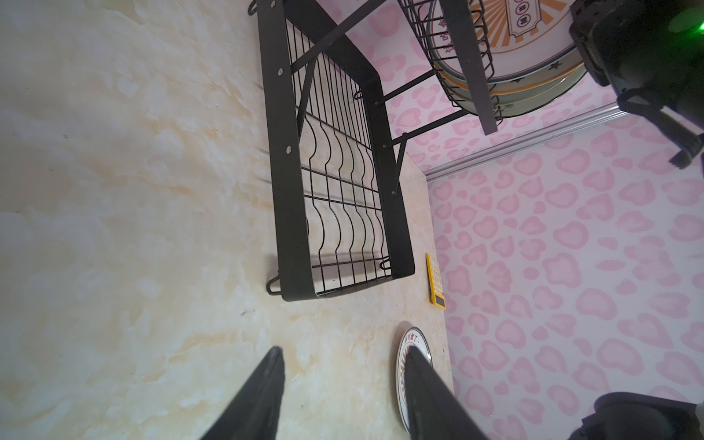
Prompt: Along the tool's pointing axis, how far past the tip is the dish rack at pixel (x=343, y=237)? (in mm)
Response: 291 millimetres.

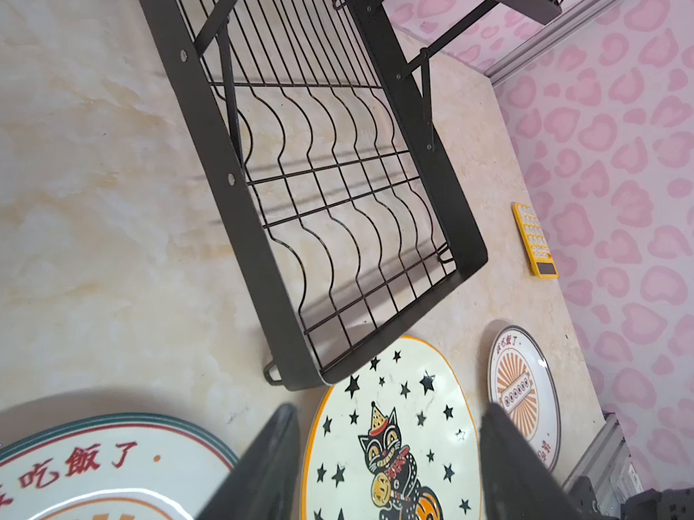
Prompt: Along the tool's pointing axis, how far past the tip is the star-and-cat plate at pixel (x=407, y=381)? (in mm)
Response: 211 millimetres.

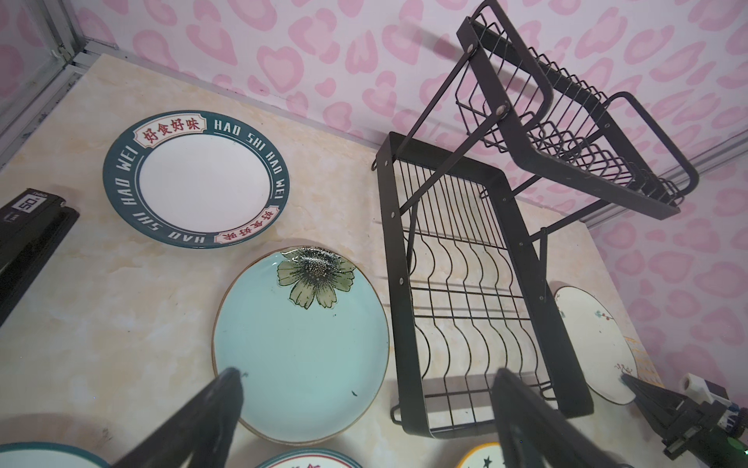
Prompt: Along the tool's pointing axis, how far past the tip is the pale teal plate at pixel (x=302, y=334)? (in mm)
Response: 169 millimetres.

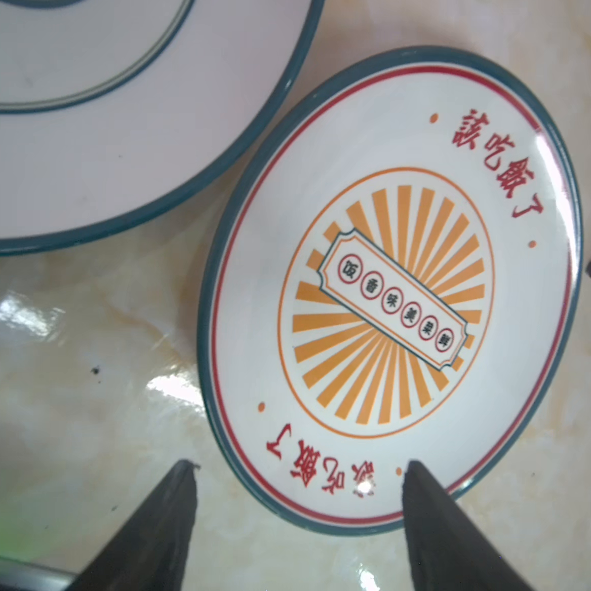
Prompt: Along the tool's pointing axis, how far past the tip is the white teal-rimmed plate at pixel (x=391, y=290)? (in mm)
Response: 84 millimetres.

